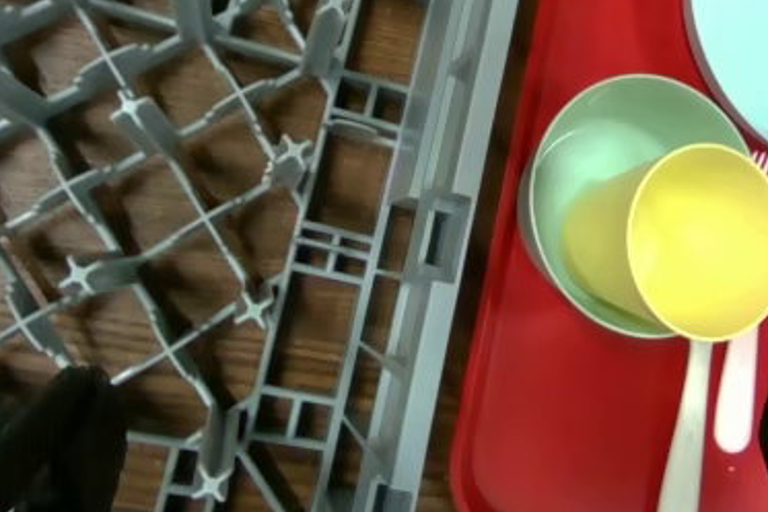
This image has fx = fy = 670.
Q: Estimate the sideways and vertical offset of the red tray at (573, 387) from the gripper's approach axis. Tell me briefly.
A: Move 2.6 inches to the right and 6.8 inches down.
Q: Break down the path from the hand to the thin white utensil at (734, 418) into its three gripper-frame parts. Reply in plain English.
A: 6.0 inches to the right, 7.8 inches down and 7.2 inches forward in the hand's frame.
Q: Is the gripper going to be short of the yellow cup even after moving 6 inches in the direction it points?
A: yes
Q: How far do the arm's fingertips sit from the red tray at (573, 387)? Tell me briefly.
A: About 10.1 inches straight-line.
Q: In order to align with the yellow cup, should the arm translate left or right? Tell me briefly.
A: From what I can see, right.
